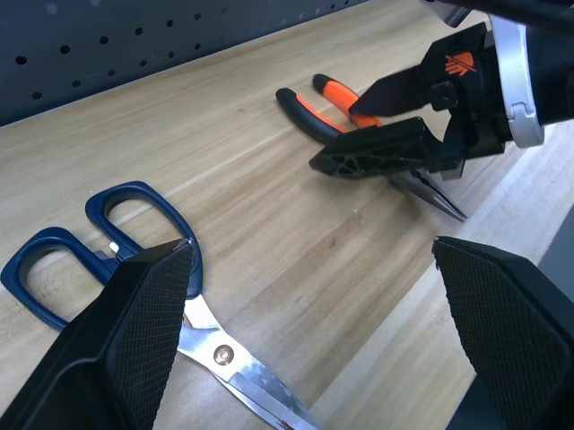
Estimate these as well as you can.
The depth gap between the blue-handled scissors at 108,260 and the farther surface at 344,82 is 128 mm.
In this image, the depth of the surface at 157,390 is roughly 75 mm.
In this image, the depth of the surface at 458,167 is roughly 185 mm.
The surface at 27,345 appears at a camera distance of 158 mm.
